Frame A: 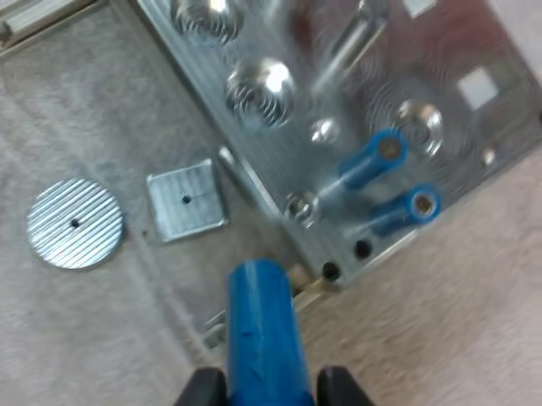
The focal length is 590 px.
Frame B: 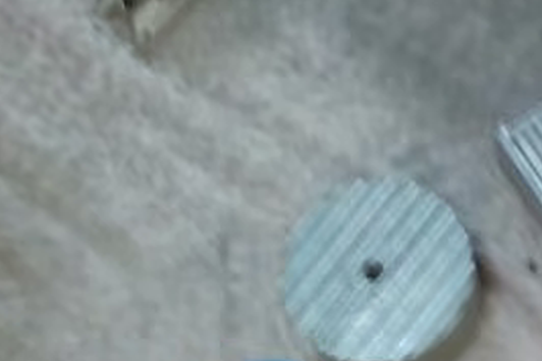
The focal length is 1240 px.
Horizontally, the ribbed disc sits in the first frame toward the left.
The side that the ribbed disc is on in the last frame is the right.
